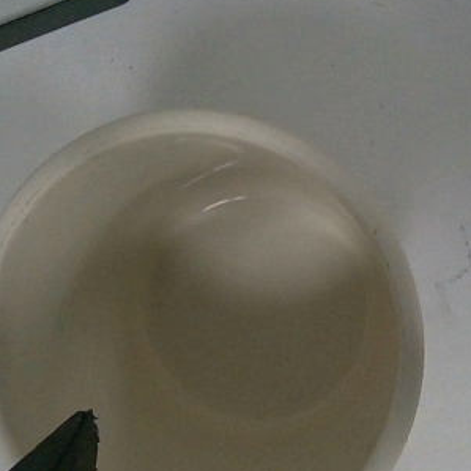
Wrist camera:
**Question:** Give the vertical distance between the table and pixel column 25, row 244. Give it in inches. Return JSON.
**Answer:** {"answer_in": 3.2}

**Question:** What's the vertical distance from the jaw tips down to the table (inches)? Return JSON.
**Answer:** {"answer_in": 4.3}

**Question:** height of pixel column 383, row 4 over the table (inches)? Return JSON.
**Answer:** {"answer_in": 0.0}

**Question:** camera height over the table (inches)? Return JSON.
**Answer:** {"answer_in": 8.3}

